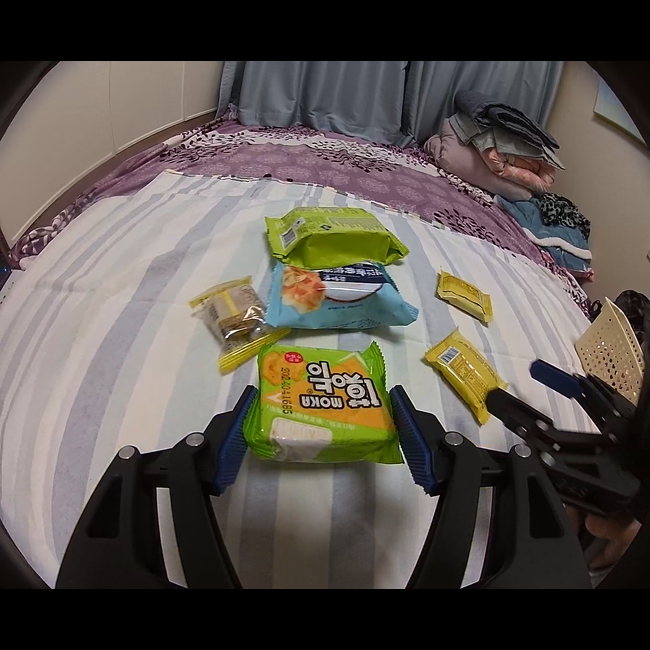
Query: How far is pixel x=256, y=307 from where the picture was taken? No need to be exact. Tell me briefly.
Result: Relative to the camera, pixel x=256, y=307 sits at a depth of 17 centimetres.
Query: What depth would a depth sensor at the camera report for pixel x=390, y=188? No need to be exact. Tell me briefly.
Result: The distance between the lens and pixel x=390, y=188 is 62 centimetres.
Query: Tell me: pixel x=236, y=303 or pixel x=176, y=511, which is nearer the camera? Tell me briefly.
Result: Measured from the camera, the closer of pixel x=236, y=303 and pixel x=176, y=511 is pixel x=176, y=511.
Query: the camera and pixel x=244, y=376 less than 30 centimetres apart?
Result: yes
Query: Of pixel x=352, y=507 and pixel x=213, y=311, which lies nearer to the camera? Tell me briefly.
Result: Of pixel x=352, y=507 and pixel x=213, y=311, the camera is closer to pixel x=352, y=507.
